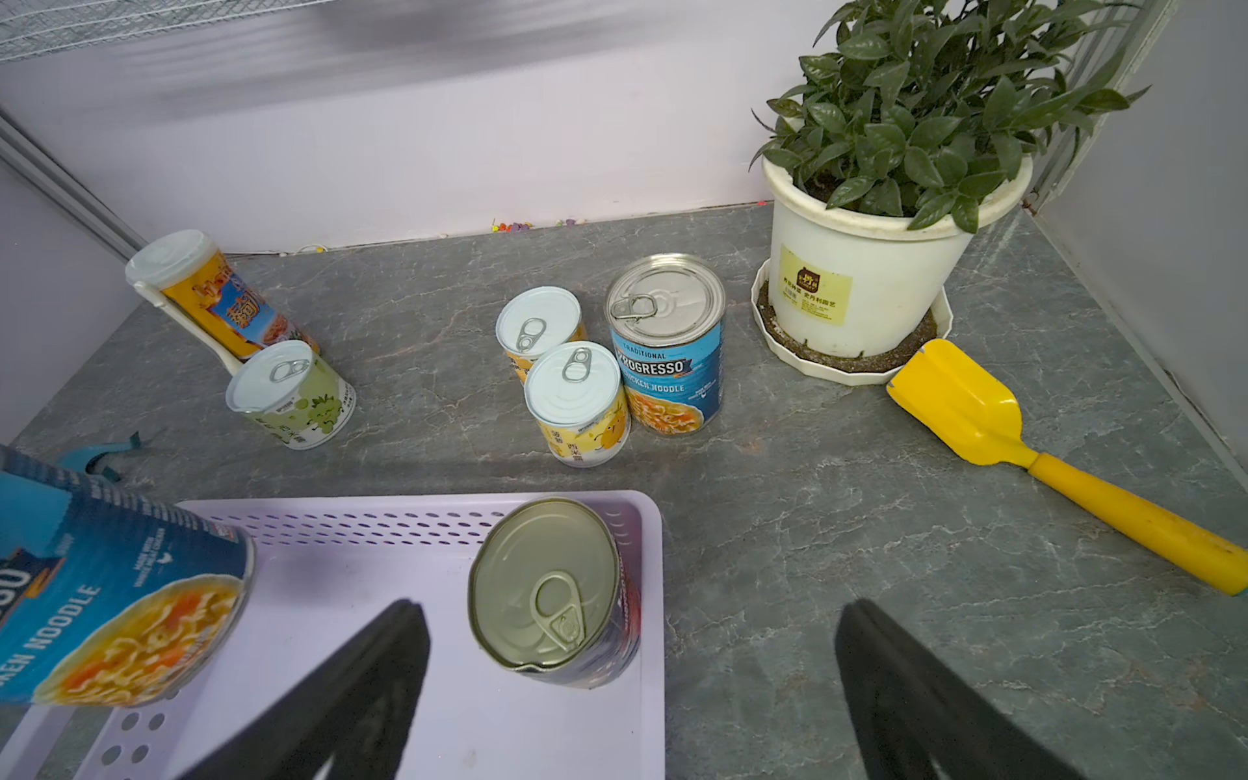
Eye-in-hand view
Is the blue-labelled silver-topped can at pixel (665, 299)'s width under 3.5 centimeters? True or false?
False.
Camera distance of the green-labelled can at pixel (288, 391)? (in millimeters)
370 millimeters.
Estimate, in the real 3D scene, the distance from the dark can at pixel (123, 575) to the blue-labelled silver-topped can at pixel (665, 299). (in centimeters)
29.8 centimeters.
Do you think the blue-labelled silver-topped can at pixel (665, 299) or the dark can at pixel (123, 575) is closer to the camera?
The dark can.
